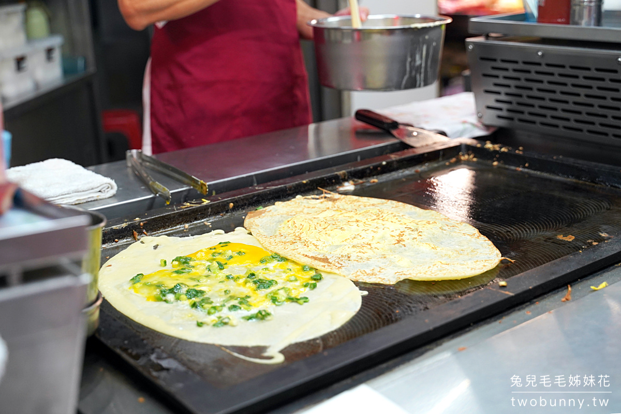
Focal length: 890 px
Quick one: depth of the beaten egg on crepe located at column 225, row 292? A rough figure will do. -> 40 inches
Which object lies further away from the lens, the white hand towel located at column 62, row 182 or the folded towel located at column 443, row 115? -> the folded towel
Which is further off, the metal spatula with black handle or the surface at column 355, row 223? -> the metal spatula with black handle
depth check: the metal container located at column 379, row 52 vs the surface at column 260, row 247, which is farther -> the metal container located at column 379, row 52
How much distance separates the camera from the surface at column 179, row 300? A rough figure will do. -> 39 inches
